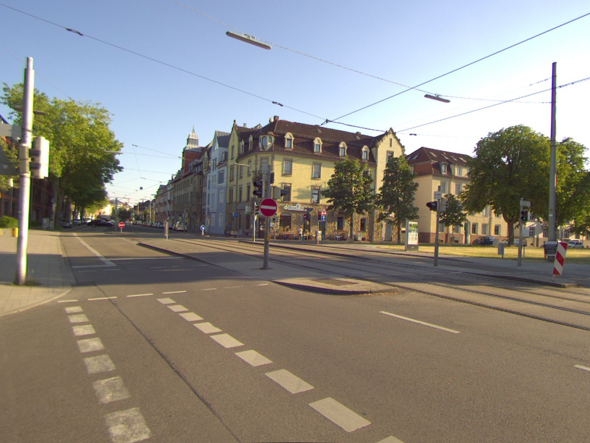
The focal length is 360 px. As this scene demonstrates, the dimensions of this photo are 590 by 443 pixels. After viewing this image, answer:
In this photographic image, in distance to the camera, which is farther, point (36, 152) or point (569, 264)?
point (569, 264)

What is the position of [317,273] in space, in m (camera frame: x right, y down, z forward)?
(0.63, 1.37, 10.02)

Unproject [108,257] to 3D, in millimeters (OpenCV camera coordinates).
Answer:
(-6988, 1300, 13601)

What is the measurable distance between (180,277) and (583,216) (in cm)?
6888

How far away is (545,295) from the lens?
338 inches

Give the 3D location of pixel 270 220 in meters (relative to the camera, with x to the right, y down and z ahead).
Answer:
(-3.40, -0.14, 49.40)

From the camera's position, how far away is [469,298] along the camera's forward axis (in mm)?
7563

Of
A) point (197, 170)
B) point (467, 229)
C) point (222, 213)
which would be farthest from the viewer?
point (197, 170)

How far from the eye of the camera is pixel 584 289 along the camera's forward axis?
972cm

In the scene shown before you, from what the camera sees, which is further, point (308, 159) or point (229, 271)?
point (308, 159)

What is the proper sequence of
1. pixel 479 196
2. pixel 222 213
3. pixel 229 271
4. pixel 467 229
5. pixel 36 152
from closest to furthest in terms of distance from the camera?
pixel 36 152, pixel 229 271, pixel 479 196, pixel 222 213, pixel 467 229

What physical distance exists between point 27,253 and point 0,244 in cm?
391

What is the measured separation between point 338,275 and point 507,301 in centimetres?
391

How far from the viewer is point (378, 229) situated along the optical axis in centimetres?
5727

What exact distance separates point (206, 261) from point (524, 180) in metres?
46.2

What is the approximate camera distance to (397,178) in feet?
133

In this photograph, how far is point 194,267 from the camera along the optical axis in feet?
36.1

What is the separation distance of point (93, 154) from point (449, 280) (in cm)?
5050

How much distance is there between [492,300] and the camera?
7403 millimetres

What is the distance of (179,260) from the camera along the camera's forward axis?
13.0 meters

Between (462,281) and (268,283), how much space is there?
5621 millimetres

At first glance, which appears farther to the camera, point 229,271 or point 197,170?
point 197,170

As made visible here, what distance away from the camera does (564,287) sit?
33.4ft
